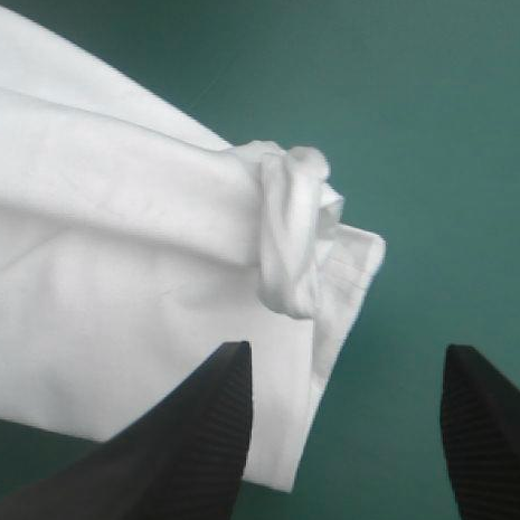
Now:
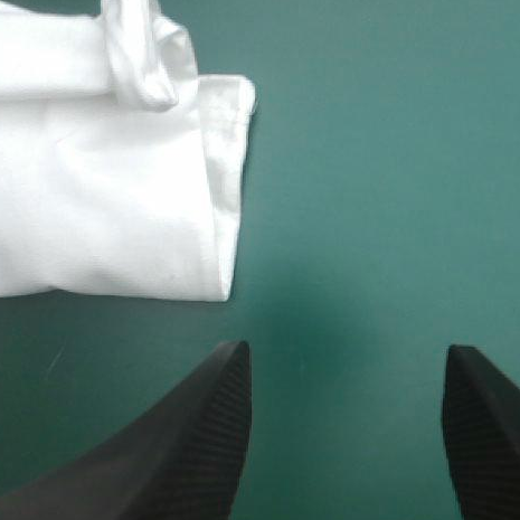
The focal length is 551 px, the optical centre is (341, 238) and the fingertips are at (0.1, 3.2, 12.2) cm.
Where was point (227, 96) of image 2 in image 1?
[353, 251]
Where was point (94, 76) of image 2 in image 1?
[233, 244]
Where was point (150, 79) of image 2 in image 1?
[301, 286]
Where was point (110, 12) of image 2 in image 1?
[273, 192]
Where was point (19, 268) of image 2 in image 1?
[83, 419]
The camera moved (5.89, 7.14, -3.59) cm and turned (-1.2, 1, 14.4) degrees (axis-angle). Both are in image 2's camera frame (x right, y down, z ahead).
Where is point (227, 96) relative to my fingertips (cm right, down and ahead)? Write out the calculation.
In image 1: (353, 251)
Lens distortion: small
With the camera's turn undone = (353, 251) rotated by (1.2, -1, -14.4) degrees = (345, 237)
Parallax in y = 237 - 96 = 141 px
Pixels from centre = 237 - 238 = -1 px
Depth = (focal length · move down - pixels from centre · move ahead) / parallax = (551 · 7.14 - (-1) · (-3.59)) / 141 = (3934.14 - 3.59) / 141 = 3930.55 / 141 = 27.9 cm
Right of the camera = (x - centre x) · depth / focal length = (227 - 341) · 27.9 / 551 = -5.8 cm
Down from the camera = (y - centre y) · depth / focal length = (96 - 238) · 27.9 / 551 = -7.2 cm
Offset = (right, down, depth) - fingertips = (-5.8, -7.2, 27.9) - (0.1, 3.2, 12.2) = (-5.9, -10.4, 15.7) cm
Between the fingers? no
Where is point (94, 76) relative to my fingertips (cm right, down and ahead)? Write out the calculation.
In image 1: (233, 244)
Lens distortion: small
With the camera's turn undone = (233, 244) rotated by (1.2, -1, -14.4) degrees = (227, 261)
Parallax in y = 261 - 76 = 185 px
Pixels from centre = 261 - 238 = 23 px
Depth = (focal length · move down - pixels from centre · move ahead) / parallax = (551 · 7.14 - 23 · (-3.59)) / 185 = (3934.14 - (-82.57)) / 185 = 4016.71 / 185 = 21.7 cm
Right of the camera ≈ -9.6 cm
Down from the camera ≈ -6.3 cm
Offset = (right, down, depth) - fingertips = (-9.6, -6.3, 21.7) - (0.1, 3.2, 12.2) = (-9.7, -9.5, 9.5) cm
Between the fingers? no
